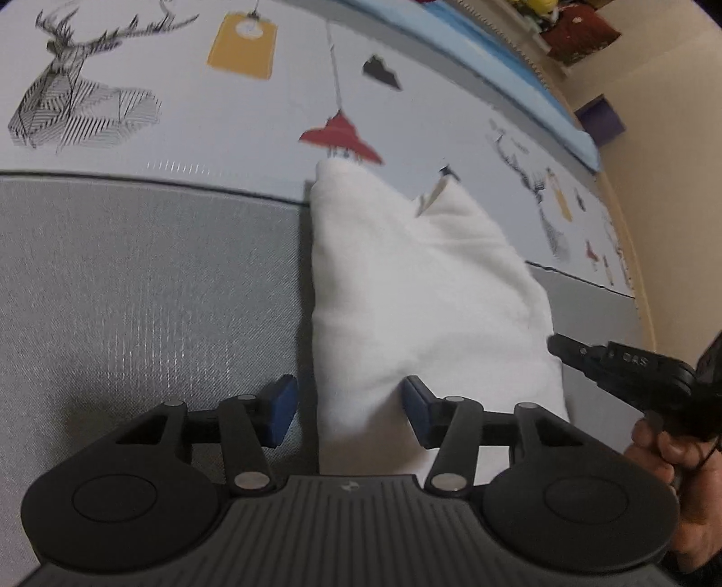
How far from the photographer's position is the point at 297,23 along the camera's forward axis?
28.8 centimetres

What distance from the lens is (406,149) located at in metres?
0.31

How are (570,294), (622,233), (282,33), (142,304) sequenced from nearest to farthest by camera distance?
(142,304), (282,33), (570,294), (622,233)

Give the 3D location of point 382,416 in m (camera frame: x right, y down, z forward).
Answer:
(0.014, 0.057, 0.161)

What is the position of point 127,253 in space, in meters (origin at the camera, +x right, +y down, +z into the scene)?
(-0.122, -0.026, 0.149)

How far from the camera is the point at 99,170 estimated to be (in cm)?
14.8

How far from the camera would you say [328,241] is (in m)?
0.18

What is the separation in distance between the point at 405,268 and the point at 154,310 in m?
0.14

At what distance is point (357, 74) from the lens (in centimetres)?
31.1

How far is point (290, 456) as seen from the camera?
0.17 metres

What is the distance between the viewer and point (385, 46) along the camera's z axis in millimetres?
375

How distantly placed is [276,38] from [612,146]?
1596mm

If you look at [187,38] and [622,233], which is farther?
[622,233]

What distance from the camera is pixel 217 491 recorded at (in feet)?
0.18

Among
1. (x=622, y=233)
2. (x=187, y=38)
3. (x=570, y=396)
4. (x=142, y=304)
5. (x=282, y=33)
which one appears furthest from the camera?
(x=622, y=233)

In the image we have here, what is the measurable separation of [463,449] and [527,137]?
2.344ft

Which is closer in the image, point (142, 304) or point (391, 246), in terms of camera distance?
point (142, 304)

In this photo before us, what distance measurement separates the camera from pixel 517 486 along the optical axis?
0.179ft

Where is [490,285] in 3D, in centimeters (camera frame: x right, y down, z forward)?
(9.9, -1.3, 23.1)

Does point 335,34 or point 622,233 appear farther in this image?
point 622,233

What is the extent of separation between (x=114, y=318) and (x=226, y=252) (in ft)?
0.24

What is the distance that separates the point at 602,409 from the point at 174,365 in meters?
0.60

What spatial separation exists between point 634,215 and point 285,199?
1.52 metres
